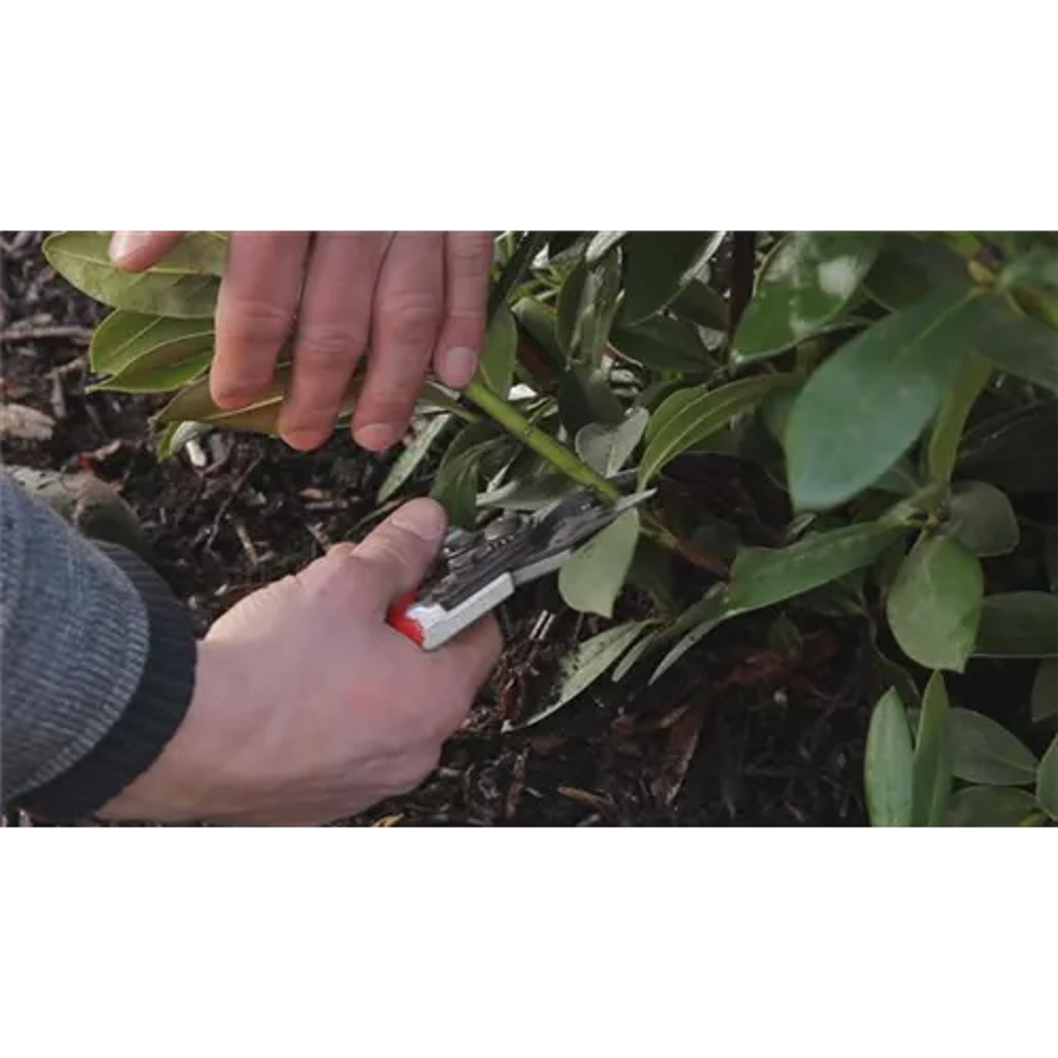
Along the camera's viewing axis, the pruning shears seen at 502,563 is 95.6 cm out.
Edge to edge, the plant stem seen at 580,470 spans 0.8 cm.
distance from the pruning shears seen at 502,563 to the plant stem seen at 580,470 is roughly 4.7 cm
